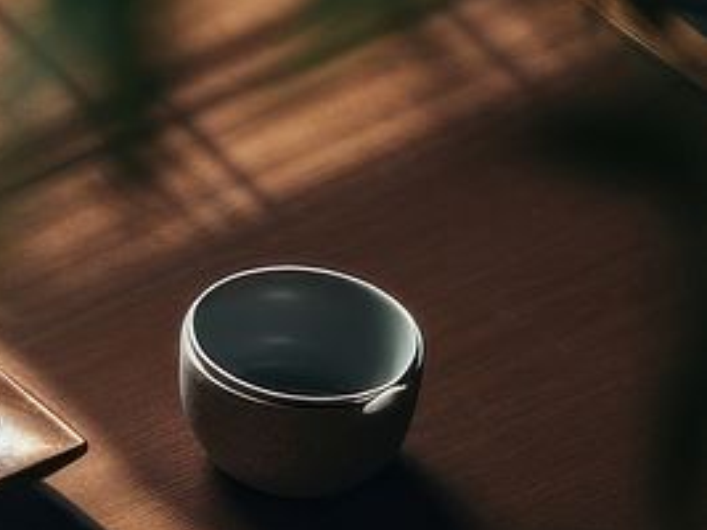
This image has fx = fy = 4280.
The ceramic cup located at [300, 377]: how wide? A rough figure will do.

8 centimeters

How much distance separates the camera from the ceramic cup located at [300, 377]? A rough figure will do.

152 centimeters

